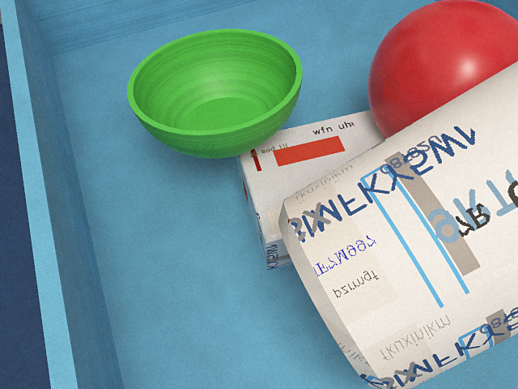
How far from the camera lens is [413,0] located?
0.391 metres

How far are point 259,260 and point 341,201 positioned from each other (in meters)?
0.102

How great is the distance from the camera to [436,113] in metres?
0.186

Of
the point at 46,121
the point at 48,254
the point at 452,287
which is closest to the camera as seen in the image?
the point at 452,287

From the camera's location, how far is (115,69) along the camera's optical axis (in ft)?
1.187

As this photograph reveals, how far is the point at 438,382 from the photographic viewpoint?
0.228m

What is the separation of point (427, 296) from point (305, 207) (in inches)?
2.00

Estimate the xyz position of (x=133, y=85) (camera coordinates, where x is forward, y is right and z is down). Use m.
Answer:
(0.260, -0.064, -0.055)

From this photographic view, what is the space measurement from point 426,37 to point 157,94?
14.2 centimetres

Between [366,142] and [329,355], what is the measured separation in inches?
4.37

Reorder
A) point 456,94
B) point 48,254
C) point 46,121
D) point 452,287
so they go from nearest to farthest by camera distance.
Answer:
point 452,287 → point 48,254 → point 456,94 → point 46,121

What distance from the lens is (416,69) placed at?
0.756 ft

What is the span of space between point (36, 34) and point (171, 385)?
9.47 inches

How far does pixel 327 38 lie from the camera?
0.370 meters

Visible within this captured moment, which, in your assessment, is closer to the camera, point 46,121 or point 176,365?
point 176,365

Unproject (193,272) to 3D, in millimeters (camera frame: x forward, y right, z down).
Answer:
(265, -34, 41)

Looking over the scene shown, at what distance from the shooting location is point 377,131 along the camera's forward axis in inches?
10.90

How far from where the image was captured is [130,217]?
28.7 cm

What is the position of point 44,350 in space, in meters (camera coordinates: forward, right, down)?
(0.249, -0.104, 0.076)

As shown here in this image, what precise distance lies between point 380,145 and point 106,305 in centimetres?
15.7

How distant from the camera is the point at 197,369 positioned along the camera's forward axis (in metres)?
0.236

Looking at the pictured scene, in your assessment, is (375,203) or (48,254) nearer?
(375,203)

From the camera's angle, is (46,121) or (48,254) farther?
(46,121)
